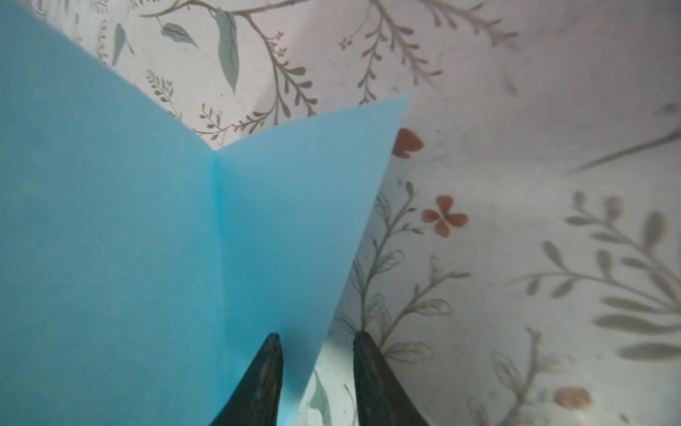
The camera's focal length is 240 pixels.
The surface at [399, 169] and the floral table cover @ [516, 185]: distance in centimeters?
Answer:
3.3 centimeters.
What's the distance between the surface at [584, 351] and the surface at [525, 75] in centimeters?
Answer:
7.0 centimeters.
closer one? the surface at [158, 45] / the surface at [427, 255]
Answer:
The surface at [427, 255].
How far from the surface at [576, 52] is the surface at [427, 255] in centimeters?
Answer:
6.1 centimeters.
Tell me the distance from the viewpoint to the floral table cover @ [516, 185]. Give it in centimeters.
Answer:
6.6 centimeters.
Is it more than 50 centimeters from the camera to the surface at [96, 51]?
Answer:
No.
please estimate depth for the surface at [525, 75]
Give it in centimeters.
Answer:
6.3 centimeters.
